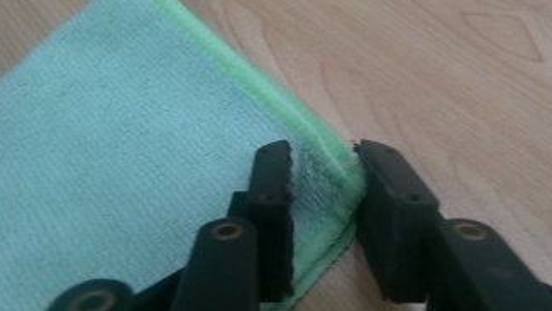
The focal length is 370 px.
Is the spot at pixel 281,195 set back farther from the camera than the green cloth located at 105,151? Nope.
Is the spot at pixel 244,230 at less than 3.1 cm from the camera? Nope.
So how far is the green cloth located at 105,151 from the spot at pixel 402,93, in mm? ~94 mm
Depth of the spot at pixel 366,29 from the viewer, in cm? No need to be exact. It's about 13 cm away.
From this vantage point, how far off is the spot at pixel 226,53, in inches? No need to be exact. About 5 in from the camera.
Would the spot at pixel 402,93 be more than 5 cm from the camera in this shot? Yep.
